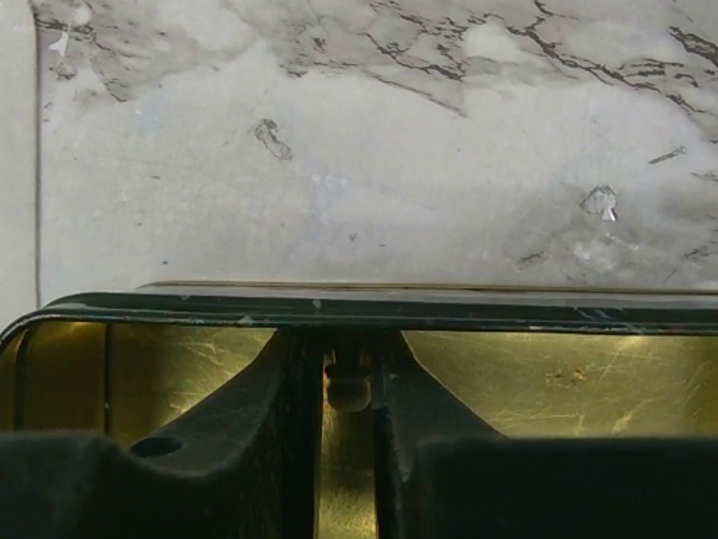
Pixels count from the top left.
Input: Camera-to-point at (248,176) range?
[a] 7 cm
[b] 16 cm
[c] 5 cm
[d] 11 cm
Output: b
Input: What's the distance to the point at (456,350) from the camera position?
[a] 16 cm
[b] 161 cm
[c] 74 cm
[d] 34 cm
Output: a
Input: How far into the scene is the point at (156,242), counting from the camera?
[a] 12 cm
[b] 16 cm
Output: b
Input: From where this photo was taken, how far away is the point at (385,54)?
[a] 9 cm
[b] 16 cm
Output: b
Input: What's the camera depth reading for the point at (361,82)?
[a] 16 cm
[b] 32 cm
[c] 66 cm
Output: a
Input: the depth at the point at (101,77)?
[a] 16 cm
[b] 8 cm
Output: a
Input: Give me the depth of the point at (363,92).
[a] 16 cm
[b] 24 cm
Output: a
